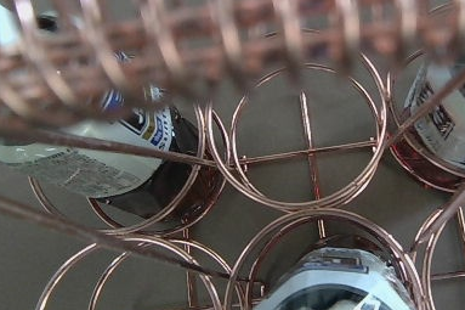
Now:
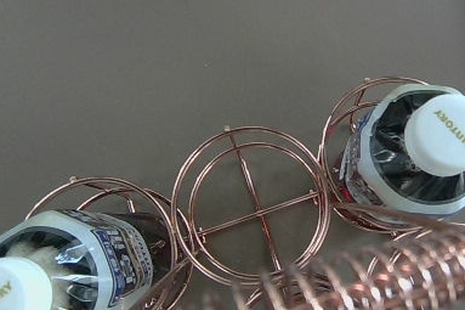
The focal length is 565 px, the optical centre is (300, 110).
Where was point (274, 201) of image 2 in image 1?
[328, 143]
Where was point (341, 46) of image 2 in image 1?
out of view
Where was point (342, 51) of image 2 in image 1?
out of view
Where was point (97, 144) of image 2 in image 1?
hidden
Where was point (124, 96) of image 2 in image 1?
hidden
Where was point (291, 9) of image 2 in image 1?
out of view
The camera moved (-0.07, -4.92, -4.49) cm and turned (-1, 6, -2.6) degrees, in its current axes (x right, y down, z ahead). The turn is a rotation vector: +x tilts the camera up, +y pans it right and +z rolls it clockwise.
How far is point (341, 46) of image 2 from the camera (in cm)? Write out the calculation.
Match in image 1: out of view, so can't triangulate
Depth ≈ 45.3 cm
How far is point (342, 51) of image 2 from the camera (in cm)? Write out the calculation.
Match in image 1: out of view, so can't triangulate
Depth ≈ 45.2 cm
